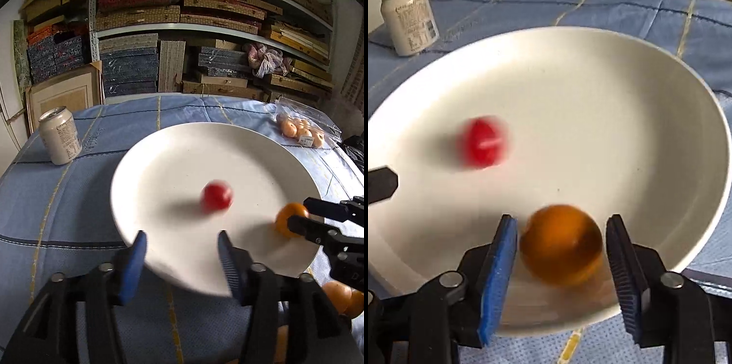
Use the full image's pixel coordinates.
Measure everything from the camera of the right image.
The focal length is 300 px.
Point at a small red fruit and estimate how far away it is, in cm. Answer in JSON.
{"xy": [483, 142], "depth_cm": 18.2}
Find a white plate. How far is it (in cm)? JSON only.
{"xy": [589, 97], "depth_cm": 23.8}
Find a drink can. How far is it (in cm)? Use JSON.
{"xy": [410, 19], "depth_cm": 31.6}
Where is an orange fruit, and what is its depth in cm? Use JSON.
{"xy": [561, 243], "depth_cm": 11.6}
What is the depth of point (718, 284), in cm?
13.5
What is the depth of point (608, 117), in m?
0.221
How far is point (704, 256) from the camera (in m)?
0.148
